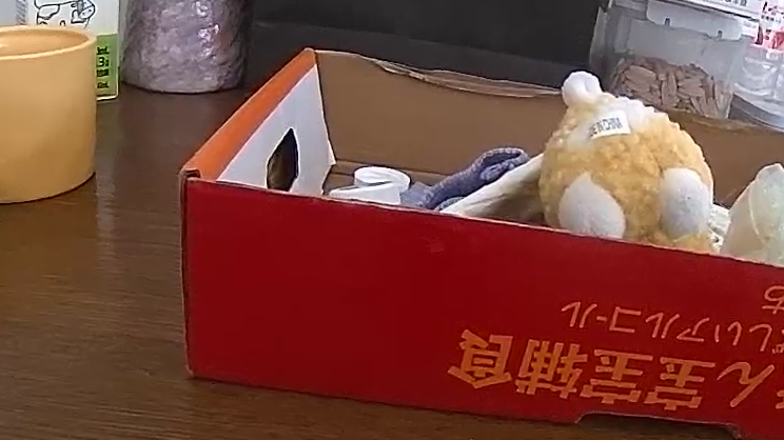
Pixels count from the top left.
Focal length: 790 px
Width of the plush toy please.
My estimate is 2.0 inches.

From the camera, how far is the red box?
Approximately 9.1 inches.

